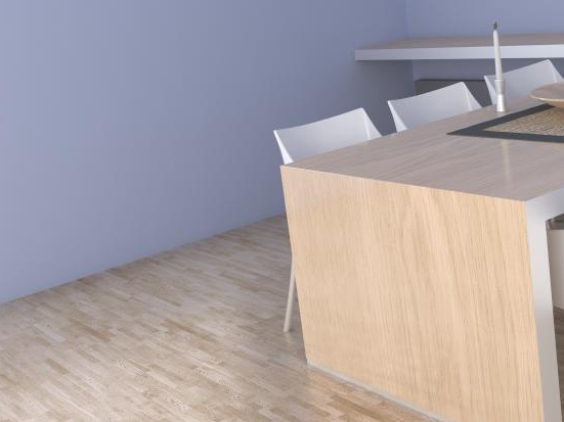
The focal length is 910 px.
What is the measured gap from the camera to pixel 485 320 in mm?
2493

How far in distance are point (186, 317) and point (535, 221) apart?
6.19 ft

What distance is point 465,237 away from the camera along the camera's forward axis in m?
2.47

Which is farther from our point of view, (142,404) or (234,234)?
(234,234)

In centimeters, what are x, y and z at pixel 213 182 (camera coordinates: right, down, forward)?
(-38, -16, 495)

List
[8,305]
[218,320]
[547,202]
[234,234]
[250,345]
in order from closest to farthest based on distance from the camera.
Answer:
[547,202]
[250,345]
[218,320]
[8,305]
[234,234]

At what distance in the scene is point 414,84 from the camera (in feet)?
18.9

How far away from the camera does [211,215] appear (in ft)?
16.3

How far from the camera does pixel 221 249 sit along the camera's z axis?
471 centimetres

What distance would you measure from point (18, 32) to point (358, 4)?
214 cm

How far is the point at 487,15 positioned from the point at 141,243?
91.7 inches

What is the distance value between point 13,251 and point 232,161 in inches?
51.8

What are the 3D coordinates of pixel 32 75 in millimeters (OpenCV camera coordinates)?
(-1194, -649, 4245)

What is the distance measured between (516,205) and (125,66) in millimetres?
2718

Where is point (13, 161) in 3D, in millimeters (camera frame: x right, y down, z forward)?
(-1276, -232, 4247)

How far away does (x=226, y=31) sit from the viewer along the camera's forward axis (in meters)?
4.87

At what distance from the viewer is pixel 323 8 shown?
17.2ft

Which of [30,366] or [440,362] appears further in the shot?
[30,366]

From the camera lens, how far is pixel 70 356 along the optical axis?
11.7 ft

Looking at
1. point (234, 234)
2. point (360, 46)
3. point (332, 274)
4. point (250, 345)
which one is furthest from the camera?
point (360, 46)

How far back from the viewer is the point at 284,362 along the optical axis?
328 cm

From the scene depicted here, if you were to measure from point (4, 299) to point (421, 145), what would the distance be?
2272 mm
